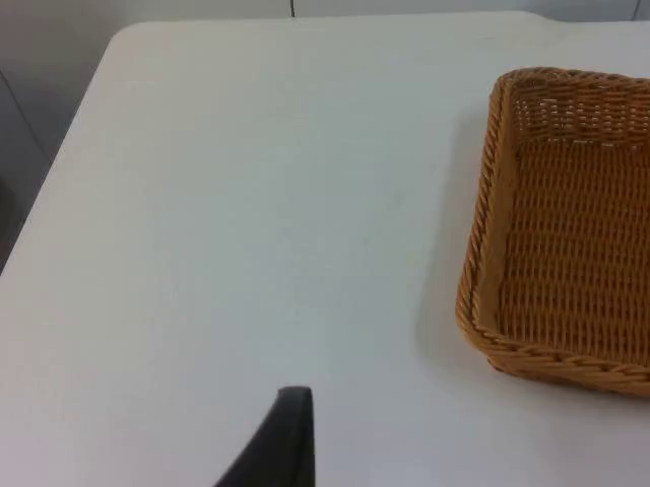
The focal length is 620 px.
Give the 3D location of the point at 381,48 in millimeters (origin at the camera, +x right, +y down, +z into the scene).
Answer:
(59, -234, 707)

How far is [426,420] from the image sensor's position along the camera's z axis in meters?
0.414

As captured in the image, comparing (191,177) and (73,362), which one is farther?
(191,177)

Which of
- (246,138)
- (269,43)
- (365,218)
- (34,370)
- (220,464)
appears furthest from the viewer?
(269,43)

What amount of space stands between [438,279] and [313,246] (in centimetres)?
10.6

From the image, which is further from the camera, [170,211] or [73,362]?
[170,211]

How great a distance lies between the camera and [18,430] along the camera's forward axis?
0.423 metres

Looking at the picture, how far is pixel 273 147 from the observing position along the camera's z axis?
0.602 m

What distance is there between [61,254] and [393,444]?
1.037 feet

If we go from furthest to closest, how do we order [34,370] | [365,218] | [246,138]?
[246,138], [365,218], [34,370]

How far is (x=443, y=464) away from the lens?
15.53 inches

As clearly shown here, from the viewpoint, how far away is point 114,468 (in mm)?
403

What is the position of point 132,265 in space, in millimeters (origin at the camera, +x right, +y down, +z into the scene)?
(-161, 9, 512)

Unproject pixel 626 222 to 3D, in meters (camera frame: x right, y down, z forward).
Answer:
(0.240, -0.026, 0.508)

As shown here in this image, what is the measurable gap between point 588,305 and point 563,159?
0.527 ft

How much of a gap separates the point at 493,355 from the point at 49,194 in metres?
0.417

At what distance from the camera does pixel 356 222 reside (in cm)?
53.2

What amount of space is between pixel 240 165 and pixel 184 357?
0.683ft

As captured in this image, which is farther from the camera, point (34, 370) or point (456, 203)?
point (456, 203)

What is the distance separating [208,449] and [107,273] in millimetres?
182

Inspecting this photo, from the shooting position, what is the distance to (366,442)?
15.98 inches

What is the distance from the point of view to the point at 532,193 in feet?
1.751

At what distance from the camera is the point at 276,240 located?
52.3cm
